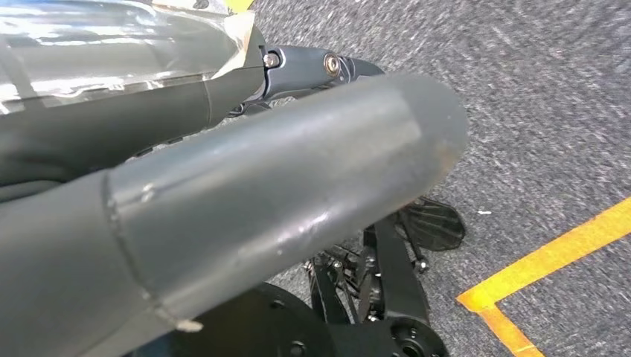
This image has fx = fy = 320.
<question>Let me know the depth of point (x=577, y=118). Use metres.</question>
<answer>about 0.480 metres</answer>
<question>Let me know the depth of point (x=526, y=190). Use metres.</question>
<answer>about 0.538 metres</answer>
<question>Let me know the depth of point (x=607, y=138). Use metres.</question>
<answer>about 0.471 metres</answer>
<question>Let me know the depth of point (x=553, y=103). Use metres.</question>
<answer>about 0.488 metres</answer>
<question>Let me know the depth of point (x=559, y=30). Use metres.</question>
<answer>about 0.461 metres</answer>
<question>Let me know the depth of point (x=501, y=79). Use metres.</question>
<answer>about 0.510 metres</answer>
